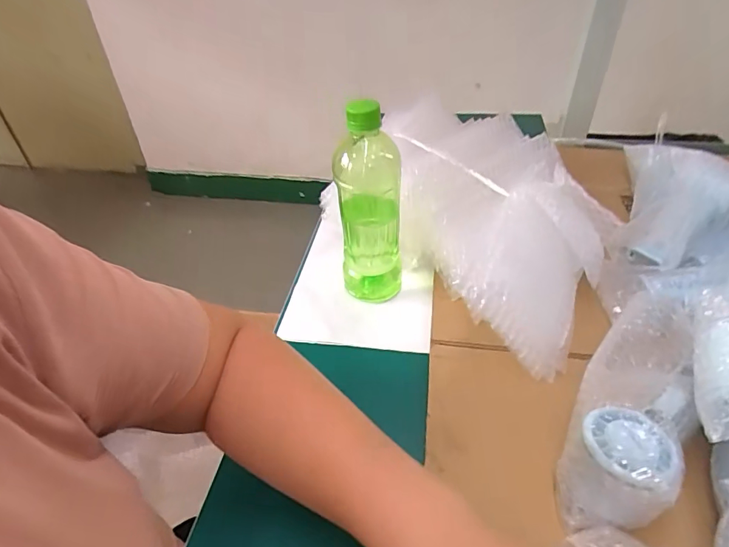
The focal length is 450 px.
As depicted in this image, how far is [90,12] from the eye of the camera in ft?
4.742

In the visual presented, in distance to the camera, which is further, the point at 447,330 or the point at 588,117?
the point at 588,117

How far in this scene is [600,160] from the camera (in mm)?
661

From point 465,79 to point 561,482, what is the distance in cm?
62.1

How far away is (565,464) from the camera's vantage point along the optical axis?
0.310m

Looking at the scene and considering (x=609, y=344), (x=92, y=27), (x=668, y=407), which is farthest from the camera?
(x=92, y=27)

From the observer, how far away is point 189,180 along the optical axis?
5.404 feet

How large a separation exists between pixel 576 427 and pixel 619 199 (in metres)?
0.414

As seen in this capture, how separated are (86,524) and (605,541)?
0.294 metres

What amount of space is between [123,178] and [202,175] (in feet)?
1.251

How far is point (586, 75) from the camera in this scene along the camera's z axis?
0.643 m

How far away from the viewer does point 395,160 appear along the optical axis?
0.417m

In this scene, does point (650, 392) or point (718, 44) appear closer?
point (650, 392)

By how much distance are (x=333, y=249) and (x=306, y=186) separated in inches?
39.09

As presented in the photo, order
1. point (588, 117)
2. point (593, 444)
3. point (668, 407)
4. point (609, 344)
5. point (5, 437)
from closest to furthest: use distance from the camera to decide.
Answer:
1. point (5, 437)
2. point (593, 444)
3. point (668, 407)
4. point (609, 344)
5. point (588, 117)

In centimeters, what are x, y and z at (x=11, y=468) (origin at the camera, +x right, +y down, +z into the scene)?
(-14.1, 7.8, 18.2)

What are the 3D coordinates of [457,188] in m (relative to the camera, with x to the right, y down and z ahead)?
(0.095, -0.086, 0.461)

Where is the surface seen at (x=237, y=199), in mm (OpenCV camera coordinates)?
(-472, -276, 1685)

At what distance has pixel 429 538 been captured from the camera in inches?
9.31

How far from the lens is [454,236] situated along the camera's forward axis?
44.8 cm

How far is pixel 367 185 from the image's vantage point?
45.8 centimetres

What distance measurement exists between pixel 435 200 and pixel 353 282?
125 millimetres
